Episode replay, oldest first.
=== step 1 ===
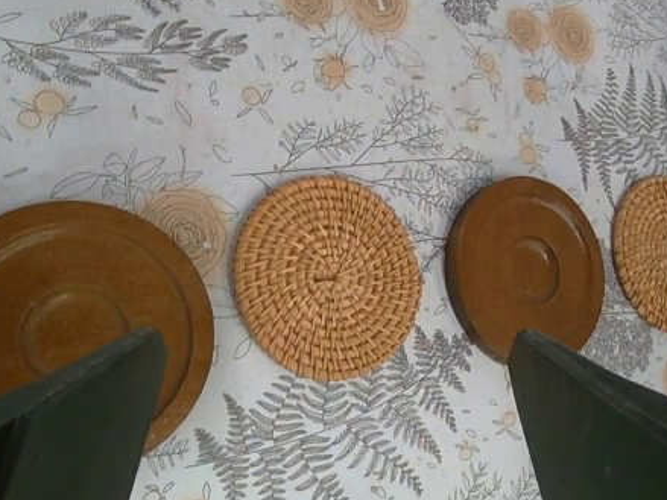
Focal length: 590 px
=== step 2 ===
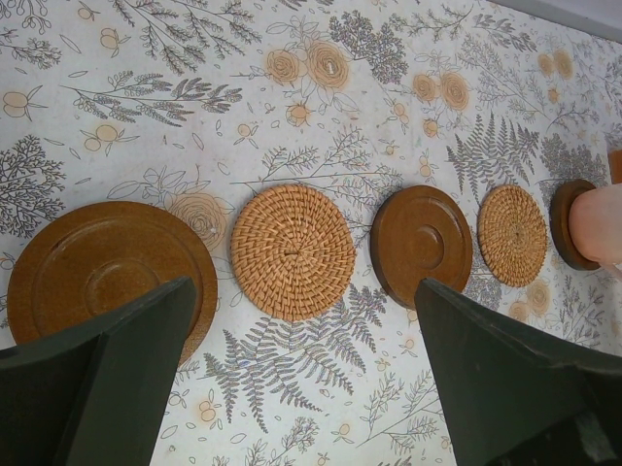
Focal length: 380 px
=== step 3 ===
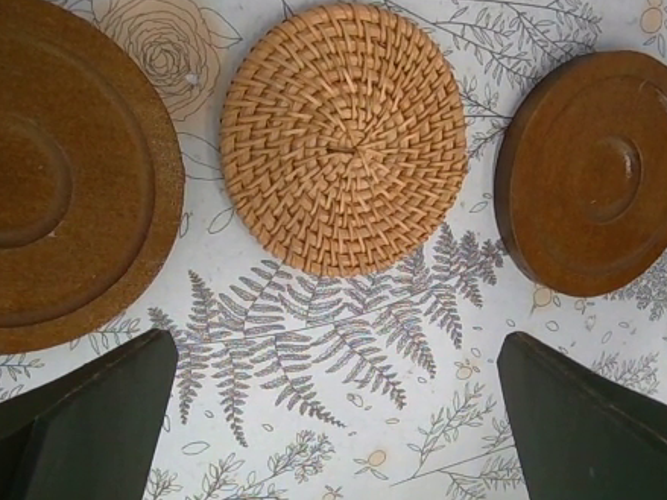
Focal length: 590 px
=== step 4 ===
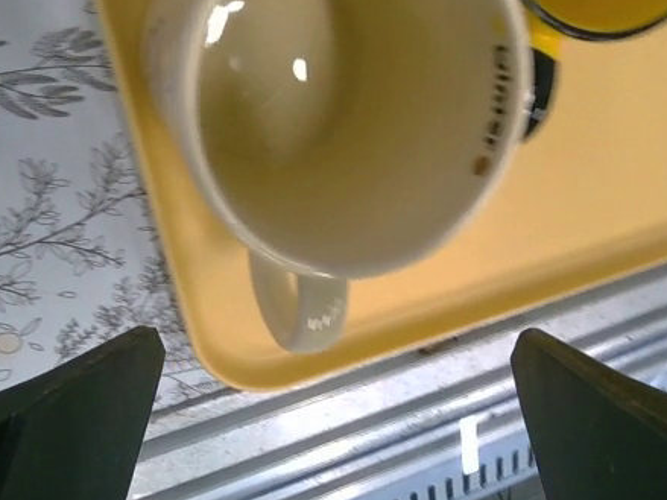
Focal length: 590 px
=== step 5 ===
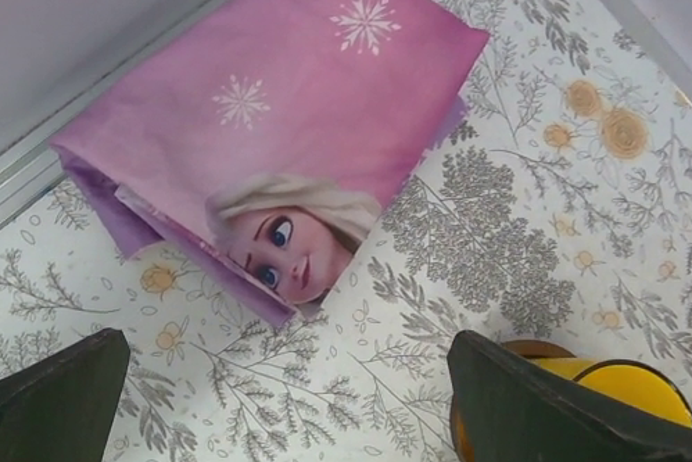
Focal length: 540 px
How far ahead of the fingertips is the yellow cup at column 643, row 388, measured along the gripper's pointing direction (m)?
0.054
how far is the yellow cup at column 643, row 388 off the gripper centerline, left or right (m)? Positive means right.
0.185
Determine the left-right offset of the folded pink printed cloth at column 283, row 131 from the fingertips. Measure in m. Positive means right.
-0.006
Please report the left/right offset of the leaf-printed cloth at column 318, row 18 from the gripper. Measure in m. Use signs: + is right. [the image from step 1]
-0.013
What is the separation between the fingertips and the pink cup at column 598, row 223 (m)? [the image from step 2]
0.396
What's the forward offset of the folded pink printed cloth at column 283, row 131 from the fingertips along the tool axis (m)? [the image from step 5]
0.198
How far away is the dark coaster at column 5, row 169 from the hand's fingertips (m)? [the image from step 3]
0.116
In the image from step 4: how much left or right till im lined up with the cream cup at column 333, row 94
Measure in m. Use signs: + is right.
-0.002
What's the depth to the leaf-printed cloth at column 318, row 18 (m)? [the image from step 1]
0.306
